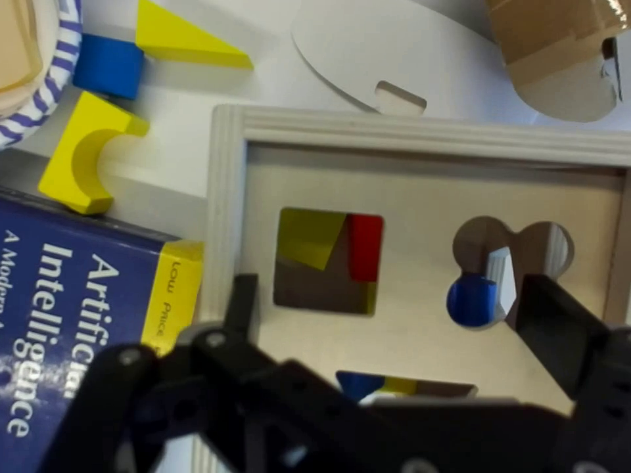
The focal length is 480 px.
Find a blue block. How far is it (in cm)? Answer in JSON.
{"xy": [109, 67], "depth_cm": 26.4}
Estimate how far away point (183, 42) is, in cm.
25.2
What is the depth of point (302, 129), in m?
0.15
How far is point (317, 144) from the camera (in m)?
0.16
